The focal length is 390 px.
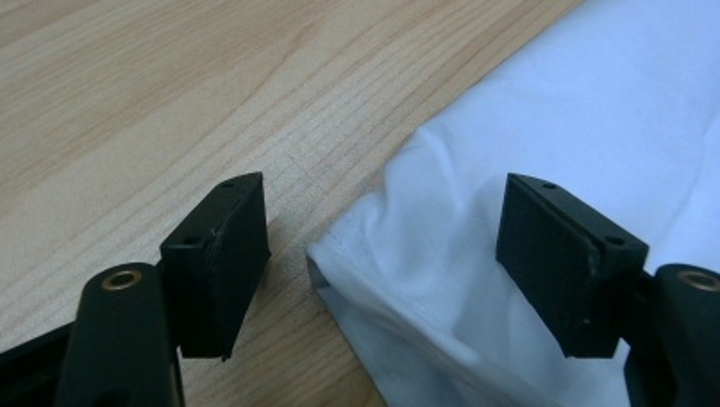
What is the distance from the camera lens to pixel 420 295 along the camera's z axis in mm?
91

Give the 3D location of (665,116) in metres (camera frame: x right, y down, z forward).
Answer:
(0.098, -0.028, 0.124)

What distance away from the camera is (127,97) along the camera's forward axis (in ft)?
0.398

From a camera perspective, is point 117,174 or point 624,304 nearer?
point 624,304

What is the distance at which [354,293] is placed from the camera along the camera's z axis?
8.6 centimetres

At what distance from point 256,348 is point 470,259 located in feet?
0.189

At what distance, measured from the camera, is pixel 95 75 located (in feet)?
0.406

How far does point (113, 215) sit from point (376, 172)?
0.076 m

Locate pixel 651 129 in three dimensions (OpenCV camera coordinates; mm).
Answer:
(92, -23, 123)

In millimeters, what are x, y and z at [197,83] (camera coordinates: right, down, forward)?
(-53, -39, 125)

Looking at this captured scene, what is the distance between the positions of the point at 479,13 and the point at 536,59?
0.105 ft

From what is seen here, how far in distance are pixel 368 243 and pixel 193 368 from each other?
5.3cm

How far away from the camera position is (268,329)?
99 millimetres

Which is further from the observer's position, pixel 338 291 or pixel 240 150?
pixel 240 150

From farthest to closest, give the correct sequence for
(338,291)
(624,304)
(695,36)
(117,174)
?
1. (695,36)
2. (117,174)
3. (338,291)
4. (624,304)

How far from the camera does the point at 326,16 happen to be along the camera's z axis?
139 mm

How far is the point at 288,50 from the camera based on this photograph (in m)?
0.132

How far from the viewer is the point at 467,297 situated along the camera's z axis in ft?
0.299

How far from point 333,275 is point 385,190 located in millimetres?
26

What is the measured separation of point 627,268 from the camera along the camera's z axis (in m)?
0.065

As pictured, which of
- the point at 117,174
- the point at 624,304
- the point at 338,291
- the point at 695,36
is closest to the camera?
the point at 624,304

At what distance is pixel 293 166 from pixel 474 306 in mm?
63

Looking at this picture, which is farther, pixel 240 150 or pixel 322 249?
pixel 240 150
